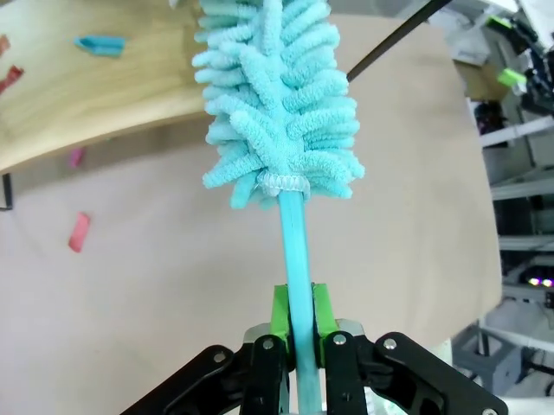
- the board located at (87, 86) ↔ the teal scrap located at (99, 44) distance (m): 0.04
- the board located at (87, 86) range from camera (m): 0.21
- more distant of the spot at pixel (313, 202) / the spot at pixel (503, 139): spot at pixel (503, 139)
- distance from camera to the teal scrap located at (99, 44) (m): 0.21
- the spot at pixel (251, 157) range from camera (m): 0.11
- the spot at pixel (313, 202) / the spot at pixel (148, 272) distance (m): 0.24
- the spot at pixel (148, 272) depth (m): 0.37
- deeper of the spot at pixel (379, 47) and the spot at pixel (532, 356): spot at pixel (532, 356)
